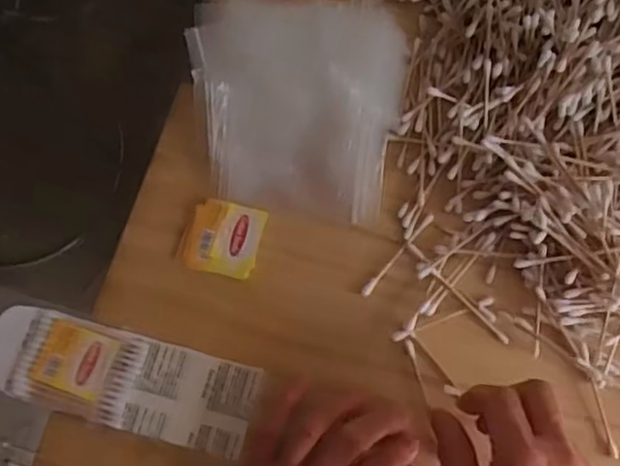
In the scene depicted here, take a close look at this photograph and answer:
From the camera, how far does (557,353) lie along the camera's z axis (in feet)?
1.364

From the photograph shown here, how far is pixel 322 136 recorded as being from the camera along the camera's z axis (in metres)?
0.441

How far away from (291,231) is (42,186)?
0.664 metres

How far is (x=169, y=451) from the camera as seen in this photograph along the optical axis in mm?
411

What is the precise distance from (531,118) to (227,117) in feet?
0.653

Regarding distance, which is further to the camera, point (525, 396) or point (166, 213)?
point (166, 213)

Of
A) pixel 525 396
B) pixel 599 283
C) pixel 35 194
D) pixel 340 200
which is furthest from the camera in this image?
pixel 35 194

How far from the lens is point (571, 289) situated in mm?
411

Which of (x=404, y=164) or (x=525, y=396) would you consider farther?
(x=404, y=164)

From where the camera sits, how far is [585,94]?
41.5cm

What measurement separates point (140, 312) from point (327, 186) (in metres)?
0.147

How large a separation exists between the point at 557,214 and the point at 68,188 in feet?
2.558

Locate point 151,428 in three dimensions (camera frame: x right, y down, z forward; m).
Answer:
(-0.099, 0.121, 0.415)

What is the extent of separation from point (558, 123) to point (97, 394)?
34.4cm

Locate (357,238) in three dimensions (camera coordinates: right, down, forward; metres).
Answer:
(0.031, 0.004, 0.440)

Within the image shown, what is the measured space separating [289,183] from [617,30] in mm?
229

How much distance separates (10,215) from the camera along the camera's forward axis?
955mm

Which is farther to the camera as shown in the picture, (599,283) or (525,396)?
(599,283)

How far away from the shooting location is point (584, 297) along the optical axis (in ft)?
1.329

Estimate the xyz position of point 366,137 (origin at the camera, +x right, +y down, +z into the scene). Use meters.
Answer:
(0.037, -0.063, 0.436)

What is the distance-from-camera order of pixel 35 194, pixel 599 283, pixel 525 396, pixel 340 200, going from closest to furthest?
1. pixel 525 396
2. pixel 599 283
3. pixel 340 200
4. pixel 35 194

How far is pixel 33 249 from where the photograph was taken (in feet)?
3.177

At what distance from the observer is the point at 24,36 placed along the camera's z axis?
99.7cm
